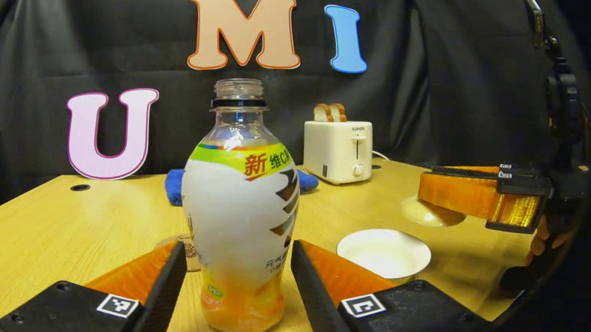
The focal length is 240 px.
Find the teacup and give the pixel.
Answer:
(385, 253)

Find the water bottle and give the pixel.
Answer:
(240, 219)

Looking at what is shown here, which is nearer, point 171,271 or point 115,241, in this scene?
point 171,271

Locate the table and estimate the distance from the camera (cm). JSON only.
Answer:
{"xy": [61, 234], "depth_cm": 20.6}

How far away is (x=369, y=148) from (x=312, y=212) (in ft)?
0.816

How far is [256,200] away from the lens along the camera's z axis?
0.357ft

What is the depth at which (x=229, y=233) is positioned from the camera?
0.110 meters

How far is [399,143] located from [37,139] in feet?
3.942

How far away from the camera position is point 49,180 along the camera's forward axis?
1.413ft

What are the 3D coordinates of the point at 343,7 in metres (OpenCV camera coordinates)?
(0.233, -0.674, 0.728)

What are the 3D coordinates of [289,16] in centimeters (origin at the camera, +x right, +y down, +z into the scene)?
(1.2, -56.1, 65.9)

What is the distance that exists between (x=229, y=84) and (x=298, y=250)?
11.9cm

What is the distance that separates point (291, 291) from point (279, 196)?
0.485 feet

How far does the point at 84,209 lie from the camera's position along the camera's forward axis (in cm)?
30.4

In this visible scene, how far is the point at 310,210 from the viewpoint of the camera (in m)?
0.401

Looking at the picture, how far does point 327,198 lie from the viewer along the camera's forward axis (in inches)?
18.06

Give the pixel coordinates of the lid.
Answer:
[432, 213]

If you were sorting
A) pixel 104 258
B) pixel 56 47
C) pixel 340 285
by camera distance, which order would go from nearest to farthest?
pixel 340 285, pixel 104 258, pixel 56 47

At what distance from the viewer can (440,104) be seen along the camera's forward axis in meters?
0.735

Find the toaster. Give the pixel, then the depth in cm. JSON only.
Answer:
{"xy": [337, 151], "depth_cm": 53.3}

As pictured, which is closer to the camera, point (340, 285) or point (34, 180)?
point (340, 285)

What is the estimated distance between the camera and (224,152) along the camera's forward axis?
109 mm
